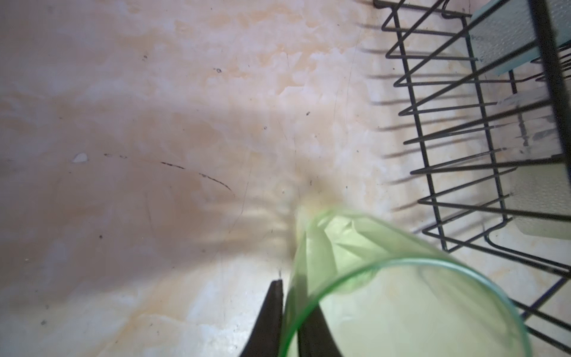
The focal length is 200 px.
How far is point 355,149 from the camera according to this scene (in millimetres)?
189

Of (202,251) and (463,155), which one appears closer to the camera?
(202,251)

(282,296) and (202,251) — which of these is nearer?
(282,296)

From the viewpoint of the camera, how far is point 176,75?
140 millimetres

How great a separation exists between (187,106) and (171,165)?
4.0cm

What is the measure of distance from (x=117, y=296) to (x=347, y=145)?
19.4 cm

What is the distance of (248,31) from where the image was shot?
162mm

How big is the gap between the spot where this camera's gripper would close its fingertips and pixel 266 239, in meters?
0.062

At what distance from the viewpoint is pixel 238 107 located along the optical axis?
0.154 metres

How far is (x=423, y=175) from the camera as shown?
218mm

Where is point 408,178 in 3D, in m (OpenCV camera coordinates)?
(0.124, 0.002, 0.210)

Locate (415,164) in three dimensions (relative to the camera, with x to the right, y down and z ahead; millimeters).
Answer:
(134, -12, 215)

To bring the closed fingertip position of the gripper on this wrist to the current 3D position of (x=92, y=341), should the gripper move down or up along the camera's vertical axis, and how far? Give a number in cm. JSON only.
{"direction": "down", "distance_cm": 3.6}

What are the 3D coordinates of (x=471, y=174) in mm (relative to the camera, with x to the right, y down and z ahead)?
(220, -2, 244)

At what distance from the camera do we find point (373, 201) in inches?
7.56

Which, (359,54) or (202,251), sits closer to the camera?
(202,251)

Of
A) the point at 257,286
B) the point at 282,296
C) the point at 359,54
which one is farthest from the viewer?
the point at 359,54

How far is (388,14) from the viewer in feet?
0.722

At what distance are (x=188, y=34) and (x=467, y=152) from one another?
0.314 meters

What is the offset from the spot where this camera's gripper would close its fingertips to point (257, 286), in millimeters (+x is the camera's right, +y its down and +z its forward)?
(-23, 24, 54)

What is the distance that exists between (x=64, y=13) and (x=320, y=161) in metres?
0.189

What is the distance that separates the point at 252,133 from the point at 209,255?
3.47 inches

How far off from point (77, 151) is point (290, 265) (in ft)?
0.505

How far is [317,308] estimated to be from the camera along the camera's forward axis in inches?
2.66

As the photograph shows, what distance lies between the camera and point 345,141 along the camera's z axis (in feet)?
0.611

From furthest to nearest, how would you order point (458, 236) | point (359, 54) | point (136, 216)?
1. point (458, 236)
2. point (359, 54)
3. point (136, 216)

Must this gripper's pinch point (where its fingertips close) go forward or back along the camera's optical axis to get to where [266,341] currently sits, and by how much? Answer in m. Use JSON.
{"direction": "back", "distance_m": 0.032}
